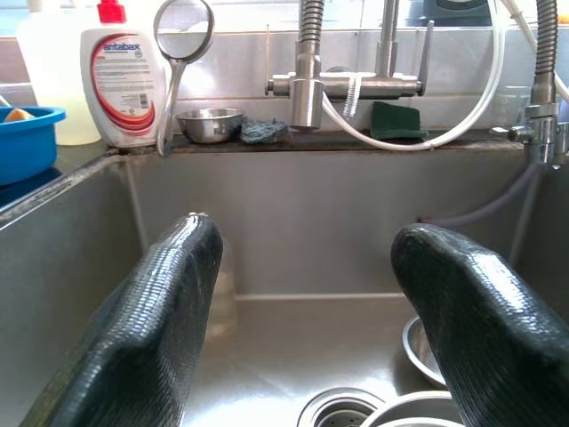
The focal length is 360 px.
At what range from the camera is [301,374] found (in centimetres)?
40.8

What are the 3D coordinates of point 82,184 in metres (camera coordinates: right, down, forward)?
(-0.204, -0.027, 0.352)

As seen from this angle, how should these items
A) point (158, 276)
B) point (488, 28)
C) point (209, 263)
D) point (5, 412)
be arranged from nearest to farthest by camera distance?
point (158, 276)
point (209, 263)
point (5, 412)
point (488, 28)

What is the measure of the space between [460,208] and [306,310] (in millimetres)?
250

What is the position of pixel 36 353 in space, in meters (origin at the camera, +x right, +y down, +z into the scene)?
(-0.198, 0.112, 0.278)

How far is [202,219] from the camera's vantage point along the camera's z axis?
93mm

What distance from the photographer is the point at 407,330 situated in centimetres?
41.6

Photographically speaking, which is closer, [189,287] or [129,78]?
[189,287]

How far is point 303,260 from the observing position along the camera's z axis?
49.4cm

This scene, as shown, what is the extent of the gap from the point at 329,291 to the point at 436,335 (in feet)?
1.455

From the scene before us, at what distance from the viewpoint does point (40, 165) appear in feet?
1.083

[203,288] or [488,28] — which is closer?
[203,288]

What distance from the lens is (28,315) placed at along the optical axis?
10.68 inches

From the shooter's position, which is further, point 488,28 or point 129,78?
point 488,28

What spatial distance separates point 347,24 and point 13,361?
47.2cm

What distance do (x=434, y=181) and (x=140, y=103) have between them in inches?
14.66

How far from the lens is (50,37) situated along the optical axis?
1.333 feet

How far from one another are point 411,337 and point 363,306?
0.314ft

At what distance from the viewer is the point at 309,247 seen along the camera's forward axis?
0.487m

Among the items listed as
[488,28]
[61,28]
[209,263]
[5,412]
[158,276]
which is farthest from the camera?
[488,28]

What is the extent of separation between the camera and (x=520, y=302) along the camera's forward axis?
0.060m

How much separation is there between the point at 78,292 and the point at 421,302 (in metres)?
0.342

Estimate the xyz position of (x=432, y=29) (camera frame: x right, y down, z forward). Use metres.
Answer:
(0.167, -0.211, 0.410)
